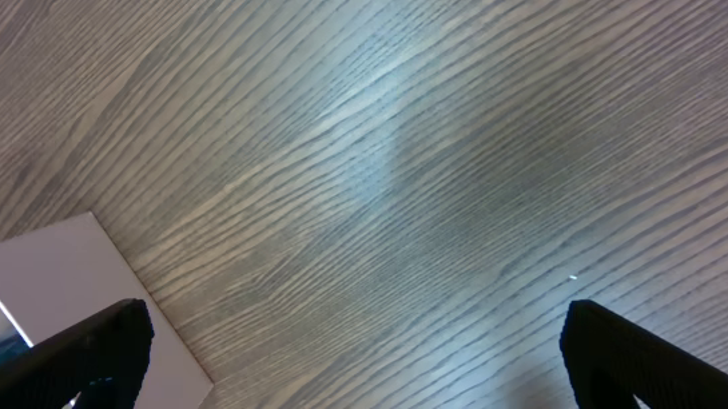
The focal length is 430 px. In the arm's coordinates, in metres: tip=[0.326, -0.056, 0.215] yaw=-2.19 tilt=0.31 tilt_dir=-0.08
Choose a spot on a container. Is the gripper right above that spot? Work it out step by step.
Container: at (48, 277)
Going straight down, the gripper lands at: (401, 163)
Error right in the image ≈ -0.244 m
Error up in the image ≈ -0.079 m
Image right, in the arm's axes = (cos(yaw), sin(yaw)) = (cos(-2.19), sin(-2.19)) = (-0.580, -0.814)
Image up, in the arm's axes = (-sin(yaw), cos(yaw)) = (0.814, -0.580)
Move = error right × image right + error up × image up = -0.244 × (-0.580, -0.814) + (-0.079) × (0.814, -0.580) = (0.077, 0.244) m
New position = tip + move = (0.326, -0.056) + (0.077, 0.244) = (0.403, 0.188) m
Distance to move = √(0.077² + 0.244²) = 0.256 m
Lined up (within 0.02 m)? 0.256 ≥ 0.02, so no
